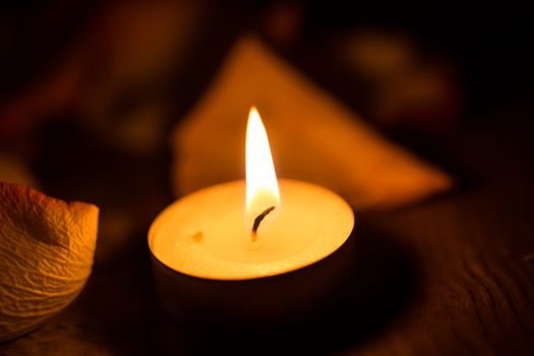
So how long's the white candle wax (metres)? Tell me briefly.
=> around 0.039 meters
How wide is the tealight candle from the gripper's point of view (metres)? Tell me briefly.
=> Roughly 0.038 meters.
